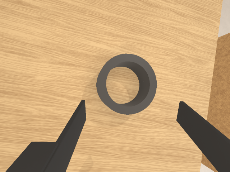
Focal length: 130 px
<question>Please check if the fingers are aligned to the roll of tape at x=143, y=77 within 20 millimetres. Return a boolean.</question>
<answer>false</answer>
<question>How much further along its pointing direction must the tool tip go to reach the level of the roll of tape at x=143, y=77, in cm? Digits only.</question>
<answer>12.8</answer>
